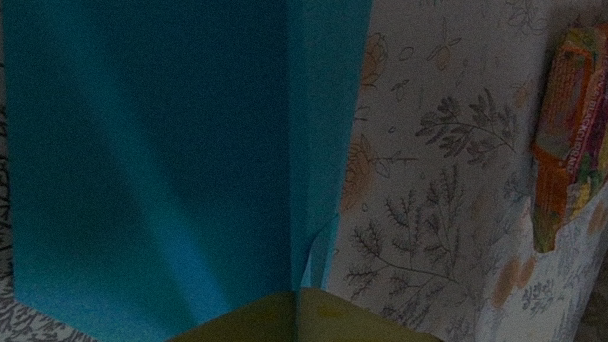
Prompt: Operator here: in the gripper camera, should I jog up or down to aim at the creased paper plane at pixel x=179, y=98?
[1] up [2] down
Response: 1

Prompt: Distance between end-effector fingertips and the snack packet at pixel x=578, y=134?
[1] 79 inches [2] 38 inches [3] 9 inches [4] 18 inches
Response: 3

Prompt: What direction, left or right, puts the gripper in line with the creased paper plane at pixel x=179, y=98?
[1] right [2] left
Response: 2

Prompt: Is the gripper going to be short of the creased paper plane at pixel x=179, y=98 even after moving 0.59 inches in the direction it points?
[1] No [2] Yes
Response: 2

